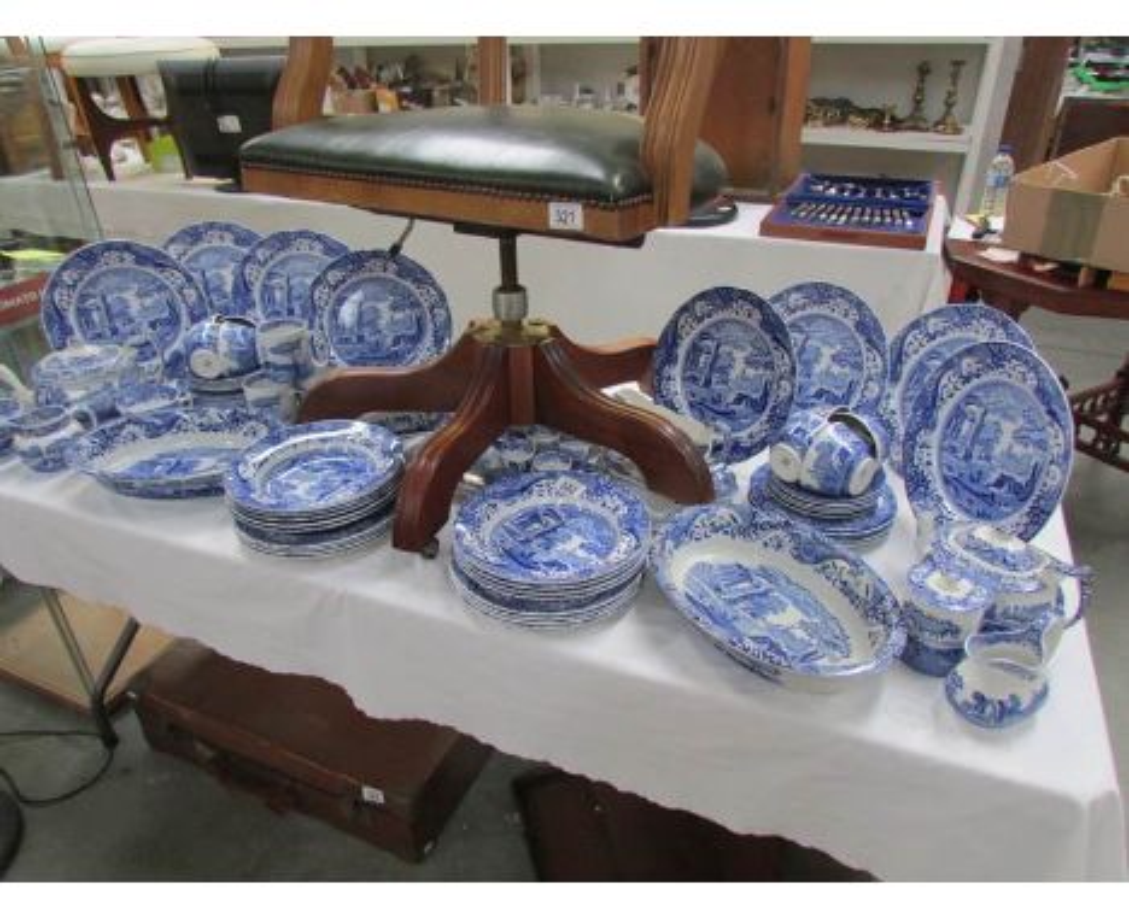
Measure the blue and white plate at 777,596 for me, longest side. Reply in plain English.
The longest side of the blue and white plate at 777,596 is approximately 31.0 centimetres.
